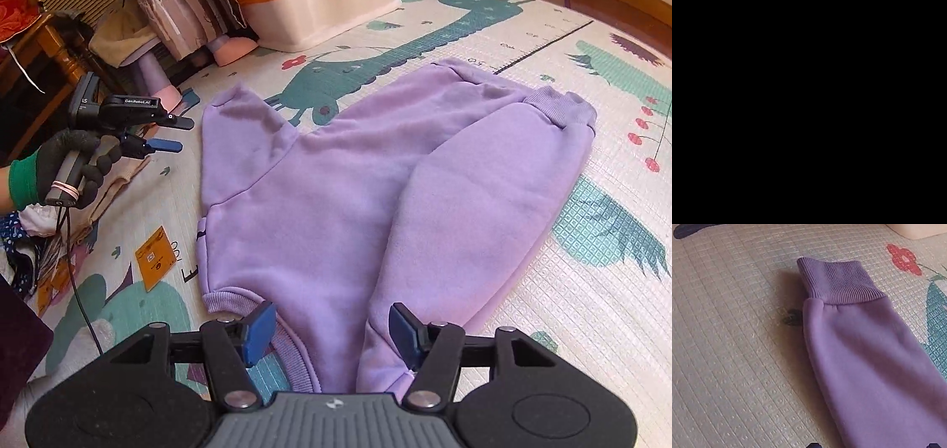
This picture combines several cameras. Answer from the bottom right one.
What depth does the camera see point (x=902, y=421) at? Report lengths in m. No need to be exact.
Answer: I'd estimate 0.22 meters.
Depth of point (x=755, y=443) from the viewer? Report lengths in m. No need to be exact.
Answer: About 0.17 meters.
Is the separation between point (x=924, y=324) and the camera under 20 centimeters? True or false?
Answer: false
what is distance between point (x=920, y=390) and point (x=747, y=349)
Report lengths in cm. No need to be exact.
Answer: Just about 15 centimeters.
